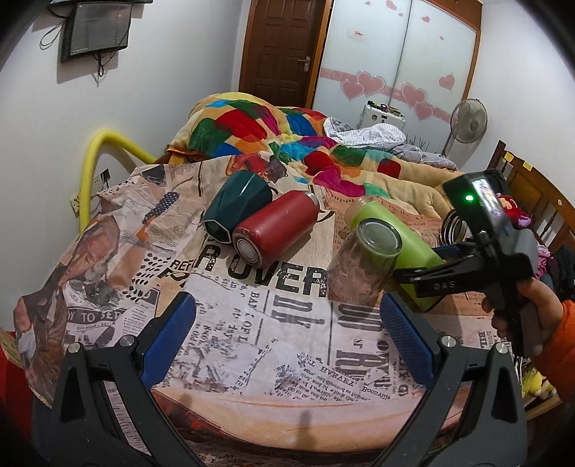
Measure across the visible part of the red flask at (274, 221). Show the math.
Real span ≈ 5.7 cm
Edge pixels: (263, 207), (293, 244)
Span in pixels = √((293 − 263)² + (244 − 207)²) = 48 px
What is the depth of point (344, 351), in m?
0.20
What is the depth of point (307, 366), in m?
0.19
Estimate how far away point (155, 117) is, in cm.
118.9
